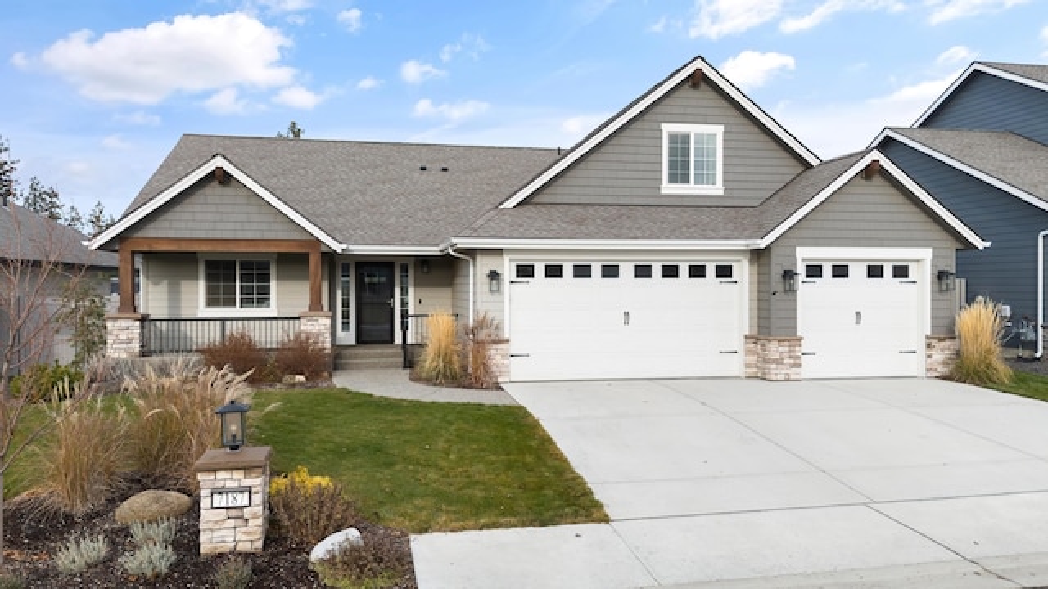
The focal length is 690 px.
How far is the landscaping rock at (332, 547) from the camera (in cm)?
498.0
